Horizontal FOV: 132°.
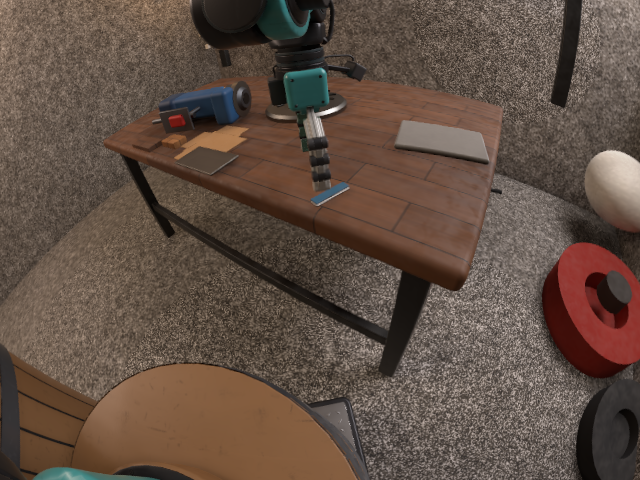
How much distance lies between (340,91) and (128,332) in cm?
145.9

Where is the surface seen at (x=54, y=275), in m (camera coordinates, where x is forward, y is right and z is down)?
(1.446, -2.055, 0.275)

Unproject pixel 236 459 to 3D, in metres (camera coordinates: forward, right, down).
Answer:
(0.197, -0.079, 0.206)

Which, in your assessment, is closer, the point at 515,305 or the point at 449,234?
the point at 449,234

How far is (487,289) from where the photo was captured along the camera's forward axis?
3.587 feet

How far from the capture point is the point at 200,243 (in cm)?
149.7

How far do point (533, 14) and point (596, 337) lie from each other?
167.2 cm

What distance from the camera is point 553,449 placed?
550 mm

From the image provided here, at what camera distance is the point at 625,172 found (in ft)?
2.508

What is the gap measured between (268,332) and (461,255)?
2.966ft

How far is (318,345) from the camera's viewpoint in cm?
102.5

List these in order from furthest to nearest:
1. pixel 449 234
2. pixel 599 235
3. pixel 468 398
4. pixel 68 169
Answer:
pixel 68 169, pixel 599 235, pixel 468 398, pixel 449 234

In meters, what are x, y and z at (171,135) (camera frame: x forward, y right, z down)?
(0.786, -0.491, -0.345)

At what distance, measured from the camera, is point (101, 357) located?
100.5cm

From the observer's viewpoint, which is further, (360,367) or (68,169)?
(68,169)

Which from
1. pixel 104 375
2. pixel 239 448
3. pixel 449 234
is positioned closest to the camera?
pixel 239 448

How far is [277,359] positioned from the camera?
3.271 feet

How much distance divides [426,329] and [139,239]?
1768mm

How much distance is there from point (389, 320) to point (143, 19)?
3045 millimetres

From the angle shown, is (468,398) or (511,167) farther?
(511,167)

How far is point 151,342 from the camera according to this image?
1.070 meters

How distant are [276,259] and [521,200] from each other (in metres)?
1.580

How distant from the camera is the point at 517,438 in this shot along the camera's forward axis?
63.3cm
